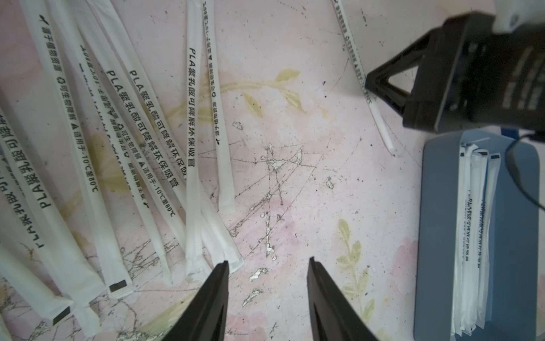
1. Of the storage box at pixel (439,206) and the mat at pixel (295,88), which sits deeper in the scene?
Of the storage box at pixel (439,206) and the mat at pixel (295,88), the one farther from the camera is the storage box.
2. Tell me how far into the scene the spot at pixel (380,243) sits, measured from the camera. A rough figure will do.
The picture puts the spot at pixel (380,243) at a depth of 226 millimeters.
3. Compare the depth of the spot at pixel (322,212) and the spot at pixel (228,150); which is closer to the camera?
In the depth comparison of the spot at pixel (322,212) and the spot at pixel (228,150), the closer one is the spot at pixel (228,150).
4. What's the camera's distance to the spot at pixel (329,96)? A rough figure will do.
The spot at pixel (329,96) appears at a camera distance of 207 millimeters.
